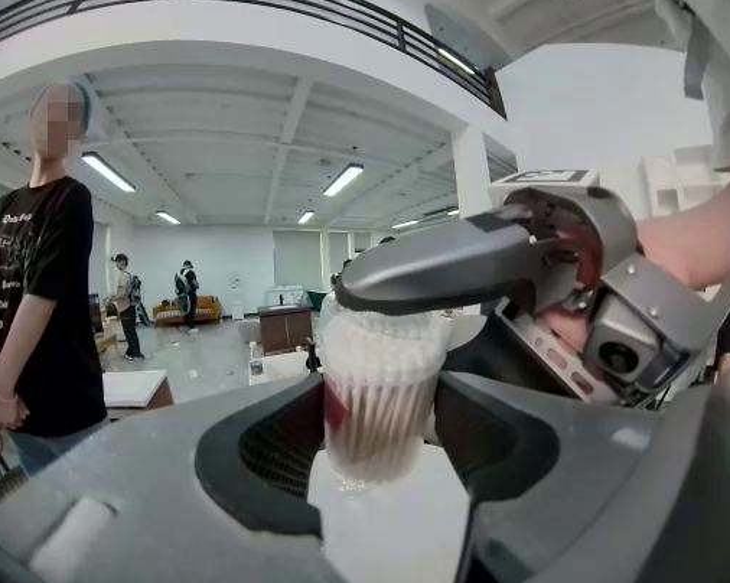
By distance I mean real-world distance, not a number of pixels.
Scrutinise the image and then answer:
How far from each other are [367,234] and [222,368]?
13.918 feet

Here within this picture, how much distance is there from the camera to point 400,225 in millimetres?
5223

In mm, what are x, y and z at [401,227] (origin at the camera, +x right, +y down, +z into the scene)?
(918, -1619, 5262)

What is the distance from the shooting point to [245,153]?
2.355 meters

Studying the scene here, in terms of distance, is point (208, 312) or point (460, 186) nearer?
point (460, 186)

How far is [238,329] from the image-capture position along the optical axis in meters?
3.907

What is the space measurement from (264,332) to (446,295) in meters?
3.396

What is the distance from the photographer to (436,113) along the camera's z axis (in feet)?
4.732

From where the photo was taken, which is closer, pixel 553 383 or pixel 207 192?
pixel 553 383

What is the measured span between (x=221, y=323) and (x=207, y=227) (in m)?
2.408

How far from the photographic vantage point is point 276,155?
98.81 inches

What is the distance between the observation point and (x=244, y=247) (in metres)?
5.119

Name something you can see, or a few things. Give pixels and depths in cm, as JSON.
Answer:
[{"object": "cotton swab container", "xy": [375, 386], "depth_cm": 7.8}]

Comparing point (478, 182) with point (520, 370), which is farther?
point (478, 182)

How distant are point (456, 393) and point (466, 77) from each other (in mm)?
3389

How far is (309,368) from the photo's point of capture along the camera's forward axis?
124.1cm

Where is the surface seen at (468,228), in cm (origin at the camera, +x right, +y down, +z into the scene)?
(4.5, -2.7, 8.6)

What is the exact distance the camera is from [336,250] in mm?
5313
